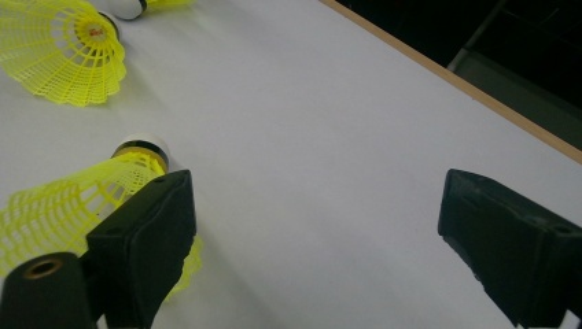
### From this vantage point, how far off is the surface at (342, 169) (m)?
0.211 meters

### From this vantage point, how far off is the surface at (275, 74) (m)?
0.268 meters

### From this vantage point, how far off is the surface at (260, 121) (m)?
0.221 meters

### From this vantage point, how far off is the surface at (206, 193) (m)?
0.168 meters

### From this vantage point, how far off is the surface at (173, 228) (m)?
0.079 meters

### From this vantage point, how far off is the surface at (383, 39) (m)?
0.451 meters

